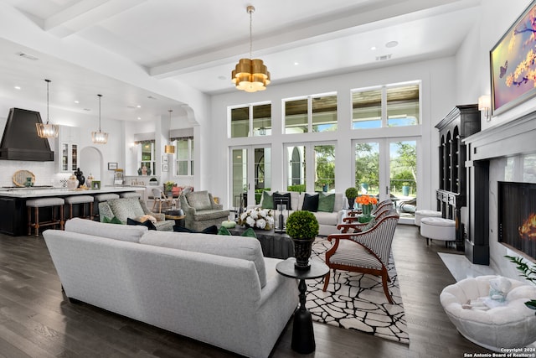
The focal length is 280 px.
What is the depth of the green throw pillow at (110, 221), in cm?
296.5
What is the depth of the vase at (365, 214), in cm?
418.8
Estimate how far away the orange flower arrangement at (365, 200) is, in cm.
419.5
